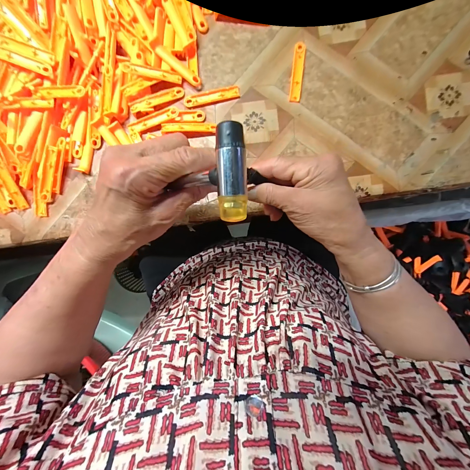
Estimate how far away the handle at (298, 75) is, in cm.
28.3
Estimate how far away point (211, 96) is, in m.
0.286
